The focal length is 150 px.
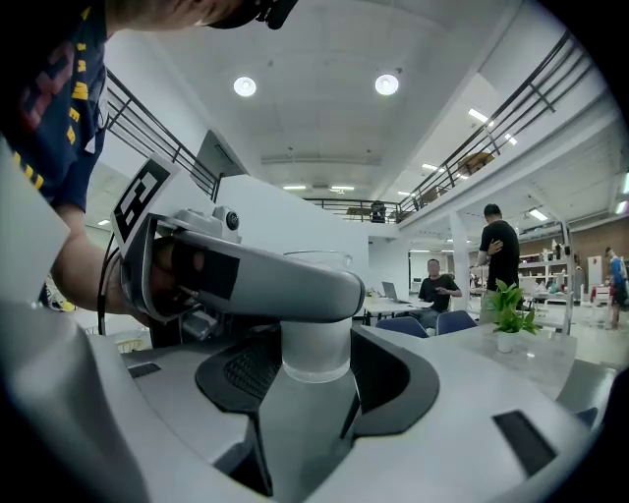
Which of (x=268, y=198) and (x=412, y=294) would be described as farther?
(x=412, y=294)

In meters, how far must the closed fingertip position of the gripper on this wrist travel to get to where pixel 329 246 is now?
3.146

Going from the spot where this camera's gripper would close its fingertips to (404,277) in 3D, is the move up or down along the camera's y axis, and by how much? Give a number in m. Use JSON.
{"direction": "down", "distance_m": 0.991}

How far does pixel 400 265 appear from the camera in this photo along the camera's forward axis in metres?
5.722

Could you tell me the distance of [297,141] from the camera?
5066 mm

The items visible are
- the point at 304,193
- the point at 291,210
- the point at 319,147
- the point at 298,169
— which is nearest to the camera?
the point at 291,210

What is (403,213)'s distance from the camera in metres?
4.807

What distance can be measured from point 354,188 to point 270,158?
4.634 meters

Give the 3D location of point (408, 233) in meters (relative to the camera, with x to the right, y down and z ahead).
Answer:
(3.117, -0.654, 4.451)

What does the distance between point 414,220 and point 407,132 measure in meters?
2.968

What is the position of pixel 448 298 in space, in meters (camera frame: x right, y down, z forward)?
(1.772, 0.601, 1.524)

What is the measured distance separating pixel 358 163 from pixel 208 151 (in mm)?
6117

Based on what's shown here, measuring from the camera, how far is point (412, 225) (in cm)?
414.1

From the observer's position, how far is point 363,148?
5.253 m

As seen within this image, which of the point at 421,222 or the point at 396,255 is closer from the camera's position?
the point at 421,222

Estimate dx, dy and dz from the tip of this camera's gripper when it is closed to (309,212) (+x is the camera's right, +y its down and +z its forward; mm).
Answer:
(-125, -958, 3154)

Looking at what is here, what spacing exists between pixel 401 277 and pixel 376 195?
4.283 metres

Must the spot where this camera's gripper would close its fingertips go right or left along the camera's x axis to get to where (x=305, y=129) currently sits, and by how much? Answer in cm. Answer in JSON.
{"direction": "left", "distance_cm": 35.0}

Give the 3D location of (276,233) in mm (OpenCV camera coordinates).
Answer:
(-825, -422, 3120)

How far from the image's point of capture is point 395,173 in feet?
16.486

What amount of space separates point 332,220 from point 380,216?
112.72 inches

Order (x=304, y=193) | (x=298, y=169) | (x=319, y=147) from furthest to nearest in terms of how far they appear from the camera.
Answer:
1. (x=304, y=193)
2. (x=298, y=169)
3. (x=319, y=147)

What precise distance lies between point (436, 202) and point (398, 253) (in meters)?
3.268

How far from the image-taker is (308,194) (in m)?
7.945

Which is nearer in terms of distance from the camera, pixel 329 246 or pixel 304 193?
pixel 329 246

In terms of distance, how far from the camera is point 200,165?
2811 mm

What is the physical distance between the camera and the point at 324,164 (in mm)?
6168
